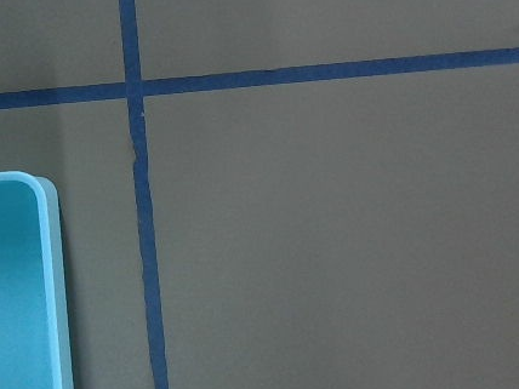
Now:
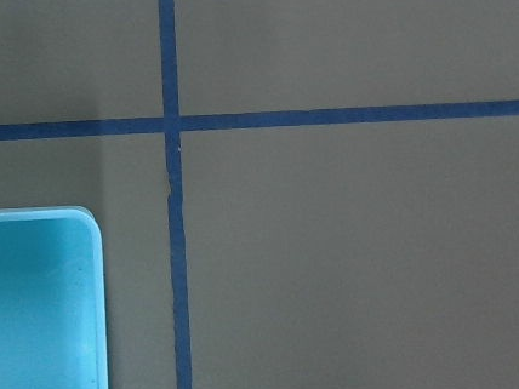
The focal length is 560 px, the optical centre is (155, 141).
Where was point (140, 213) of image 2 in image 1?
[105, 182]
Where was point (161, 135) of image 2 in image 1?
[124, 100]
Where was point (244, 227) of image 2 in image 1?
[212, 192]
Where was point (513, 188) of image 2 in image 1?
[489, 142]
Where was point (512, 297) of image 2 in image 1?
[492, 255]
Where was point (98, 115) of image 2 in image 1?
[58, 83]
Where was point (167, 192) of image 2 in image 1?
[132, 159]
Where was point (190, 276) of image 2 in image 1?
[159, 245]
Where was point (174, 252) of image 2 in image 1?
[141, 221]
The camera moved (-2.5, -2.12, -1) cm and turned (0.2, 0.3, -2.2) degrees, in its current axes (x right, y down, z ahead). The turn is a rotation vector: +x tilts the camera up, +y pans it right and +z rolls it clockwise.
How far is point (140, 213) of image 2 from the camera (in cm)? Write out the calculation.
In image 1: (105, 182)
Lens distortion: small
Corrected for the turn = (105, 182) rotated by (-0.2, -0.3, 2.2) degrees = (100, 182)
Disparity in x = 100 - 140 = -40 px
Pixels from centre = 100 - 155 = -55 px
Depth = (focal length × move right - pixels from centre × move ahead) / disparity = (560 × (-2.5) - (-55) × (-1)) / (-40) = (-1400 - 55) / (-40) = -1455 / (-40) = 36.4 cm
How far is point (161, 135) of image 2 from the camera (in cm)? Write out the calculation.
In image 1: (124, 100)
Lens distortion: small
Corrected for the turn = (124, 100) rotated by (-0.2, -0.3, 2.2) degrees = (123, 101)
Disparity in x = 123 - 161 = -38 px
Pixels from centre = 123 - 155 = -32 px
Depth = (focal length × move right - pixels from centre × move ahead) / disparity = (560 × (-2.5) - (-32) × (-1)) / (-38) = (-1400 - 32) / (-38) = -1432 / (-38) = 37.7 cm
